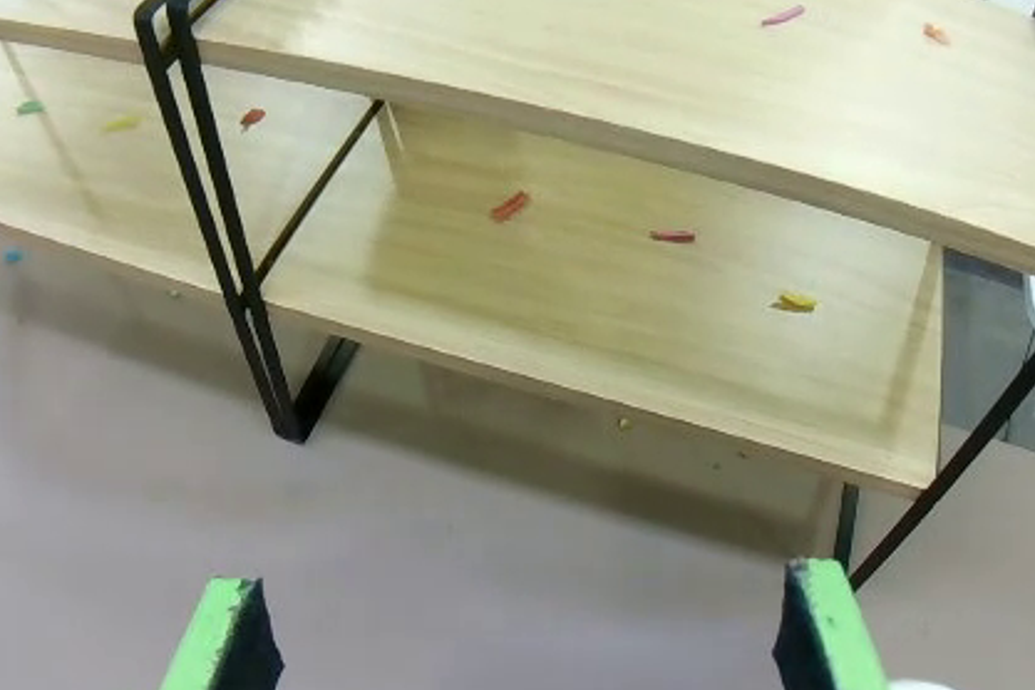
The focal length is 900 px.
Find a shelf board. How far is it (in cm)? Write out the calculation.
Position in the image: (562, 301)
Edge pixels: (322, 198), (940, 375)
Size in pixels = sqrt((940 - 322)**2 + (375 - 198)**2) = 643 px
Real size ~ 39.4 cm
Depth = focal length * real size / size in pixels = 900 * 39.4 / 643 = 55.1 cm
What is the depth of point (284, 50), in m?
0.36
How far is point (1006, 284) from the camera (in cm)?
150.7
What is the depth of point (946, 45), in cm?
38.3
